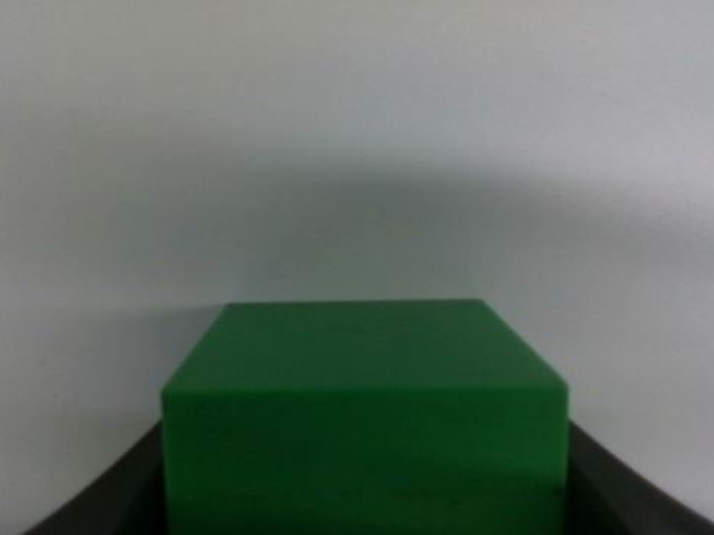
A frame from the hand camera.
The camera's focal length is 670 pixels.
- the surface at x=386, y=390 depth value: 3.3in
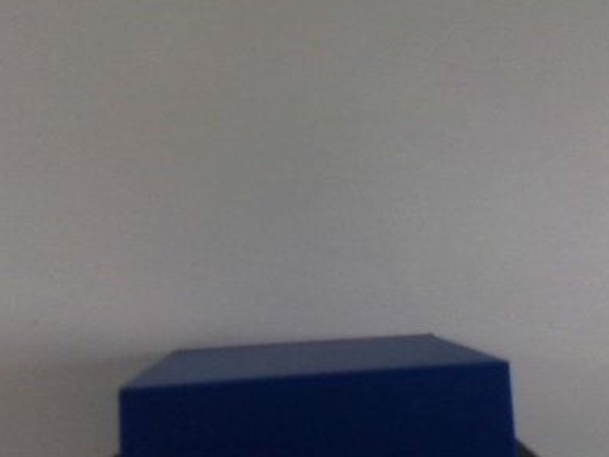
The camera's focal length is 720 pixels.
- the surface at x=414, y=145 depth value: 5.4in
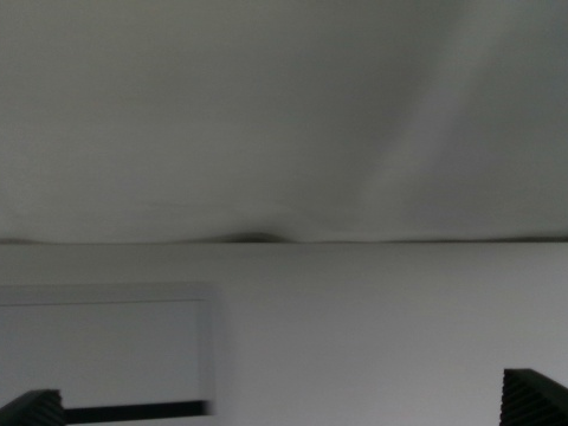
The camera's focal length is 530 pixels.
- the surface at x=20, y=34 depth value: 10.0in
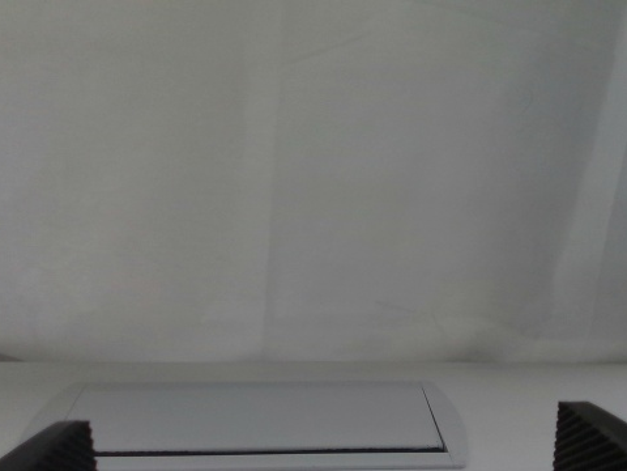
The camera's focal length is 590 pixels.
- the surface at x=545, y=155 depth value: 20.3in
